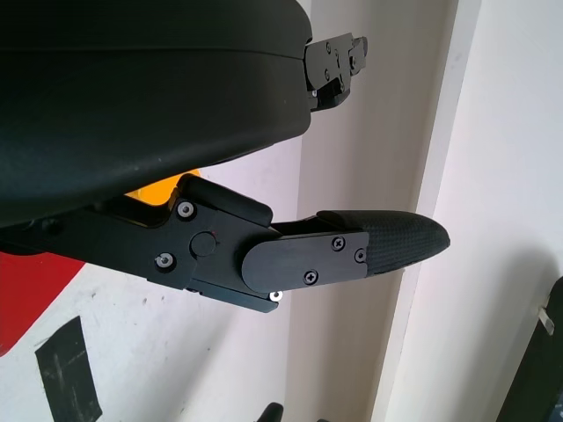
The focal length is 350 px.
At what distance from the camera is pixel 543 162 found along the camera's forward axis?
464 millimetres

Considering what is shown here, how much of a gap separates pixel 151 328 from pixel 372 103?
0.409 m

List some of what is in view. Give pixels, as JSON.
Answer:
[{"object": "yellow block", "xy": [149, 189]}, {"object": "red block", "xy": [27, 290]}]

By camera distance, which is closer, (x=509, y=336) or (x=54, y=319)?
(x=54, y=319)

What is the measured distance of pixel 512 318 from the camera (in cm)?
58.8

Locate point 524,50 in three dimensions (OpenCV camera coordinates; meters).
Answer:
(0.302, -0.194, 0.422)

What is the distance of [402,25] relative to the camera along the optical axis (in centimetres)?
44.9

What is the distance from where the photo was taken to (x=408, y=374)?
0.695 m

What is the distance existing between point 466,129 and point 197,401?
489 millimetres

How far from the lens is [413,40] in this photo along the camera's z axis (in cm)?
45.3

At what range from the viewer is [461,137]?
47.8 cm

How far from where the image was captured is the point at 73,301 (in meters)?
0.189

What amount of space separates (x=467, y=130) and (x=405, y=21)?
168 millimetres

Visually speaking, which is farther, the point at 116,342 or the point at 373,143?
the point at 373,143

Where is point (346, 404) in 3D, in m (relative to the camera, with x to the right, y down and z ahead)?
(0.146, 0.439, 0.761)

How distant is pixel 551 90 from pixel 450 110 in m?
0.121

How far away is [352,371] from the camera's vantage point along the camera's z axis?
28.02 inches

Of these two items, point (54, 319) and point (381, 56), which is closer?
point (54, 319)
